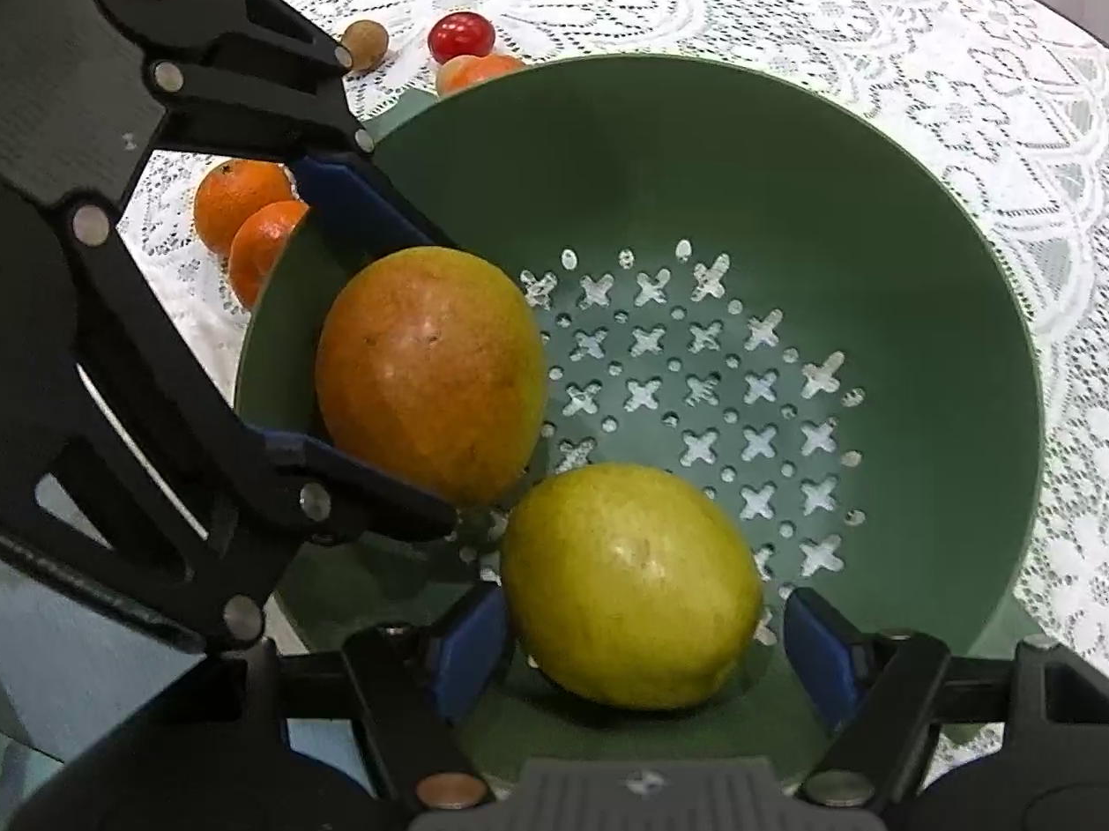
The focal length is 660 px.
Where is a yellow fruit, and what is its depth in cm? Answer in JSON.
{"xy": [629, 580], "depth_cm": 12.9}
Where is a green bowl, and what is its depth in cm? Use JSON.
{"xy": [771, 313], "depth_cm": 23.2}
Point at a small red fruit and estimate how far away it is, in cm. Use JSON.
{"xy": [463, 34], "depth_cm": 25.9}
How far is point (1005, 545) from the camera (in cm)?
13.5
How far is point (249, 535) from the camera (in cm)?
9.3
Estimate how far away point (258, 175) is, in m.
0.216
